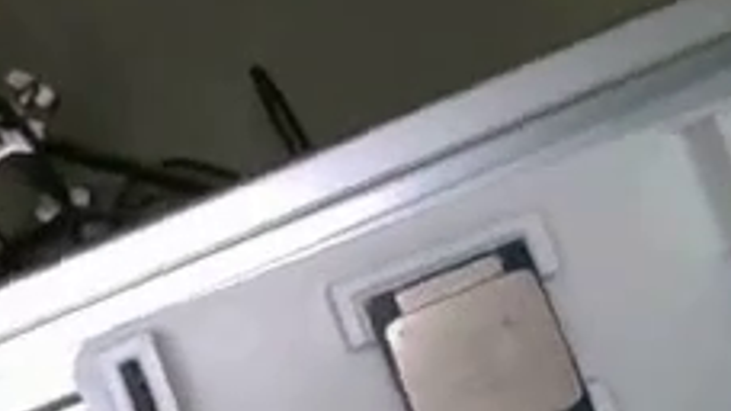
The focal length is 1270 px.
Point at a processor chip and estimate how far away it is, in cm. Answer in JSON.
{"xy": [476, 338], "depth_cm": 31.8}
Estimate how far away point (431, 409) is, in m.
0.318
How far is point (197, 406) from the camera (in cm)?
33.2
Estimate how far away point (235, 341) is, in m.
0.333
